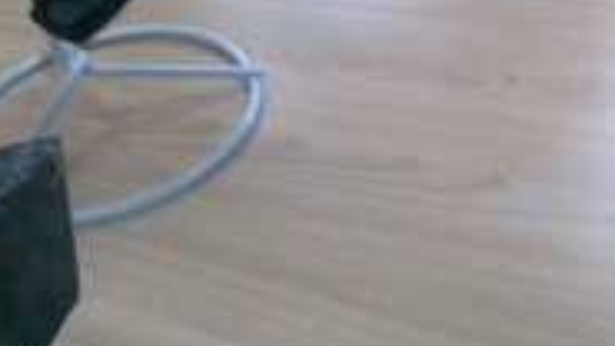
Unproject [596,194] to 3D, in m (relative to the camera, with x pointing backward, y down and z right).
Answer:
(-0.251, 0.008, 0.103)

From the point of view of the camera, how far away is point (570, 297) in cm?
22.2

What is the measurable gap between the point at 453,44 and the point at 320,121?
0.081m

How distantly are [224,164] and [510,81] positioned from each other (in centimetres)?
12.7

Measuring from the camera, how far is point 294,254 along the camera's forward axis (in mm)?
250

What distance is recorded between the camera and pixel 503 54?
322mm

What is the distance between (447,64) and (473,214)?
0.094 m

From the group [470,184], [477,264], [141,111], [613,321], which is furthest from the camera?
[141,111]

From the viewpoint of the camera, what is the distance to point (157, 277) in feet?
0.821

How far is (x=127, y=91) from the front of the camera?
336 millimetres

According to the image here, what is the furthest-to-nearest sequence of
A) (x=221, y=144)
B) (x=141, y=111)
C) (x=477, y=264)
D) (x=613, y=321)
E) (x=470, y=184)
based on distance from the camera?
(x=141, y=111) > (x=221, y=144) > (x=470, y=184) > (x=477, y=264) > (x=613, y=321)

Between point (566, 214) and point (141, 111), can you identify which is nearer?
point (566, 214)

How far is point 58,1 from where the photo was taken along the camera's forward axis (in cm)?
25.1

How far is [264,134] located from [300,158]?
2.3cm

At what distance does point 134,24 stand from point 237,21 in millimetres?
56

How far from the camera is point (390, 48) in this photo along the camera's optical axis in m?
0.337

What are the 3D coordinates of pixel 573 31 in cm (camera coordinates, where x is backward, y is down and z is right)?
(-32.9, -6.6, 12.5)

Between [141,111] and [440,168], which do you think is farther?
[141,111]

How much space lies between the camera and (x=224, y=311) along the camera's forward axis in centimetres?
23.5

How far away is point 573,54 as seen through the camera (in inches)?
12.43

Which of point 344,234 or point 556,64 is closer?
point 344,234

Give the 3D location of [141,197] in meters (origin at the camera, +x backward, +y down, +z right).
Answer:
(-0.274, 0.009, -0.061)

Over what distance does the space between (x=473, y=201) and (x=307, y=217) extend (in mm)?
60
